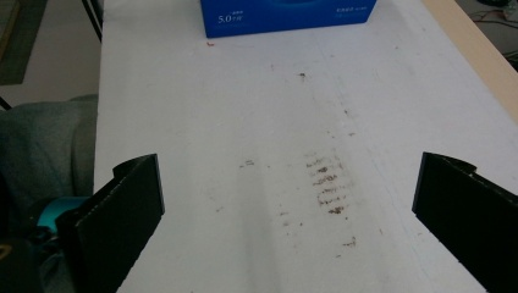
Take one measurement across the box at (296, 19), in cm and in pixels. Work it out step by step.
Physical size ≈ 24.3 cm
Opposite edges: (203, 19), (367, 19)
Size in the image = 367 - 203 = 164 px
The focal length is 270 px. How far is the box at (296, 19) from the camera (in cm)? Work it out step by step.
Distance from the camera = focal length × physical size / size in the image = 270 × 24.3 / 164 = 40.0 cm
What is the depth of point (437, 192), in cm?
8.4
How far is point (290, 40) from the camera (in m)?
0.38
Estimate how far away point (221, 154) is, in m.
0.29
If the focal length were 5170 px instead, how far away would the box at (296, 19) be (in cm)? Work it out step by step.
Distance from the camera = focal length × physical size / size in the image = 5170 × 24.3 / 164 = 766.0 cm
